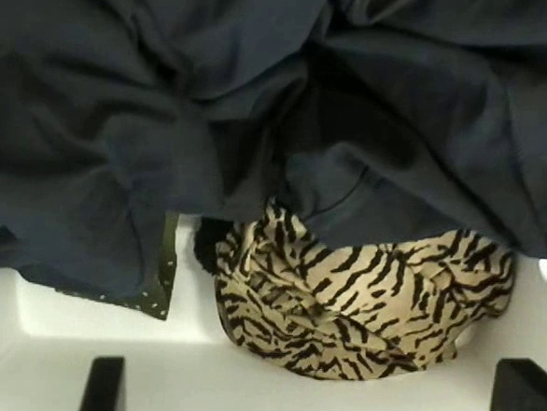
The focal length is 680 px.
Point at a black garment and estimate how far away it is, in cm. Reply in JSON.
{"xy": [434, 90], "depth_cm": 31.6}
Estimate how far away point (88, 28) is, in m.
0.278
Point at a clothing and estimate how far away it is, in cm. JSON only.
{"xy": [351, 314], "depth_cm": 42.2}
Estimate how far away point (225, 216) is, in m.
0.385
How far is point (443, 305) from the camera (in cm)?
42.9
